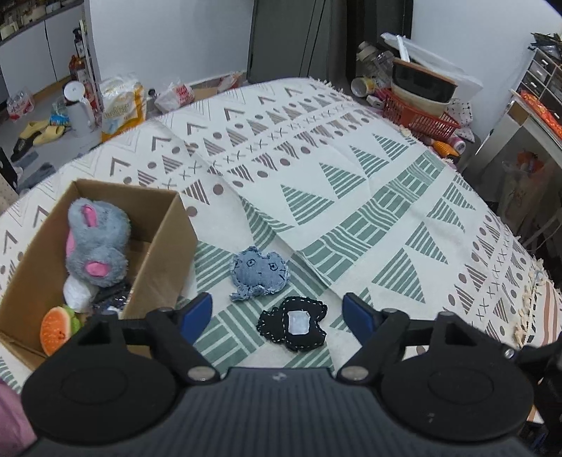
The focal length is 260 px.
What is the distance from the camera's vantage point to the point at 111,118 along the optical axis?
35.59 inches

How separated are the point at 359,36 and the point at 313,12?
23.07 inches

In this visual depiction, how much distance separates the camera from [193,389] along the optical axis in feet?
0.17

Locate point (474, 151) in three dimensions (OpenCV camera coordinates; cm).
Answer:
(59.7, -25.4, 60.4)

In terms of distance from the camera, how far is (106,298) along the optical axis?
0.677 ft

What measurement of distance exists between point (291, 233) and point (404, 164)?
271 mm

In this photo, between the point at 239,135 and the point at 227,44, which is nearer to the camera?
the point at 239,135

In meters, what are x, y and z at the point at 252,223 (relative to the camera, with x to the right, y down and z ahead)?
(-0.031, -0.013, 0.308)

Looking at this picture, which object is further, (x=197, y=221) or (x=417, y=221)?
(x=417, y=221)

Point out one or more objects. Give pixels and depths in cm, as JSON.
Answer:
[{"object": "red plastic basket", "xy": [418, 118], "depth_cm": 46.9}, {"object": "open brown cardboard box", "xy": [164, 246], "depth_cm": 20.2}, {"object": "yellow-and-white plastic bag", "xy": [122, 104], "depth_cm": 88.3}]

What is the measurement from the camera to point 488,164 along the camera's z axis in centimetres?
46.5

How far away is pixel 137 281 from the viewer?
16.4cm

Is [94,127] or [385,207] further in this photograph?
[94,127]

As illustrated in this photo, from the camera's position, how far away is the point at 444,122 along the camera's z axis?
18.48 inches

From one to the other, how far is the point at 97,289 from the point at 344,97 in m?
0.61

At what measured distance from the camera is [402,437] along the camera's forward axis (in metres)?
0.04

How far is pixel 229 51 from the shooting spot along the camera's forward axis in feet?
4.01

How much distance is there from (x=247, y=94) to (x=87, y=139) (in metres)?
1.05
